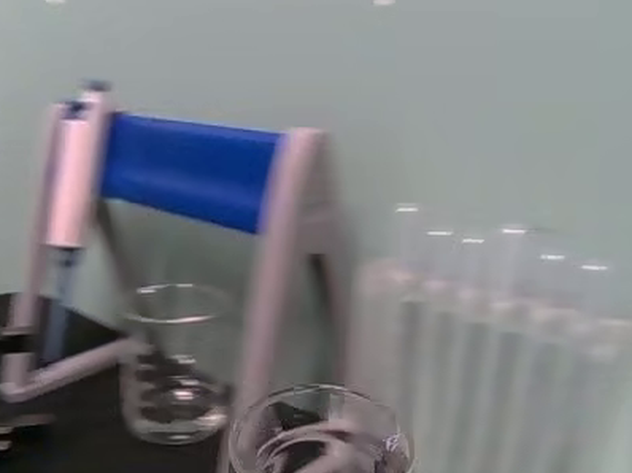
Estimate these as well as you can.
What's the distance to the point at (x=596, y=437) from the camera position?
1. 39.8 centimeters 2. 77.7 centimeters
1

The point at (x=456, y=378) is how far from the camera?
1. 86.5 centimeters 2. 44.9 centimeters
2

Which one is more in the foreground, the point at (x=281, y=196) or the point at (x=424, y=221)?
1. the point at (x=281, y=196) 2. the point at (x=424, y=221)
1

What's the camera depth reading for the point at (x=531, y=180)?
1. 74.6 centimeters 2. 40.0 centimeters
2

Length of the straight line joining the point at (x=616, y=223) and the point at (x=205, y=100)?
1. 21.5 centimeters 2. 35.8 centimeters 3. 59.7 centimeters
2

